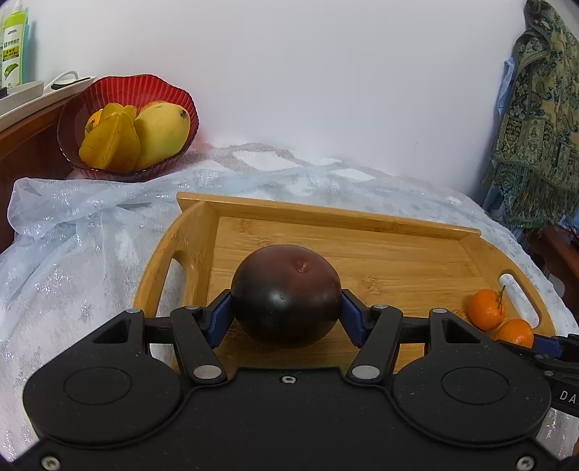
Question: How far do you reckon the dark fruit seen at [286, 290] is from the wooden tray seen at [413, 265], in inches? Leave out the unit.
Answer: 7.0

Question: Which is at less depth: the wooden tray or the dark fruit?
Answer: dark fruit

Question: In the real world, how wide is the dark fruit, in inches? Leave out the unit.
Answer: 2.2

